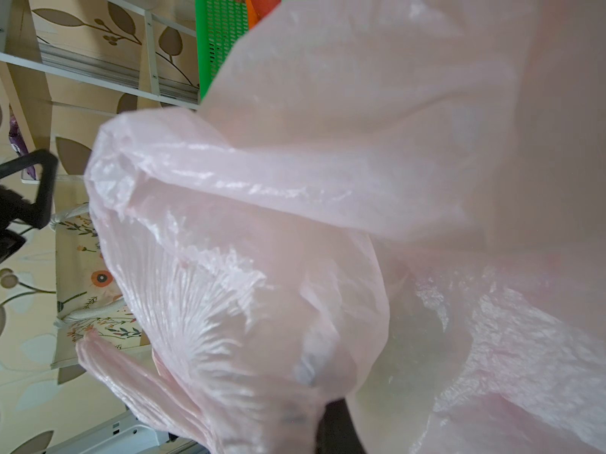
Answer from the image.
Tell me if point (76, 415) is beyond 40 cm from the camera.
yep
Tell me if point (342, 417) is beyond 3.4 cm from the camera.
yep
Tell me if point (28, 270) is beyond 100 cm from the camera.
nope
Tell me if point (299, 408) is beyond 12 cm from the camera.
nope
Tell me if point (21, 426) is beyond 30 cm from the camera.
yep
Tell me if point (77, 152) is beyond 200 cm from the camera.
nope
